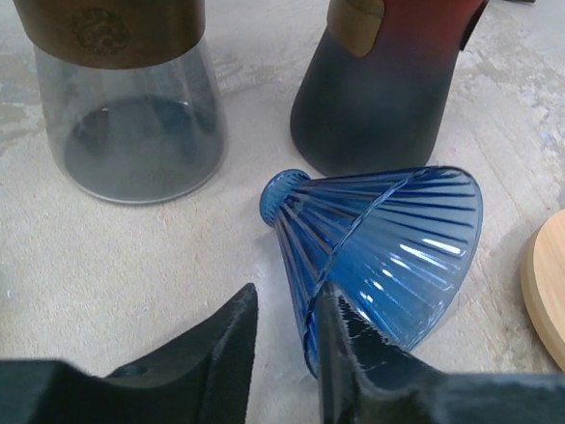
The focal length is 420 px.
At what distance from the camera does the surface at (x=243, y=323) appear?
Approximately 10.9 cm.
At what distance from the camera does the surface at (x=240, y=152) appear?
Approximately 24.5 cm.
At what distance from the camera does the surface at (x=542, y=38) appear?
Approximately 37.9 cm.
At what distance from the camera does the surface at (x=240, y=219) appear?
Approximately 21.6 cm.
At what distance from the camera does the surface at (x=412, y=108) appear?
Approximately 20.1 cm.
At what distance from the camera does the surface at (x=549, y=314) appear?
Approximately 17.3 cm.
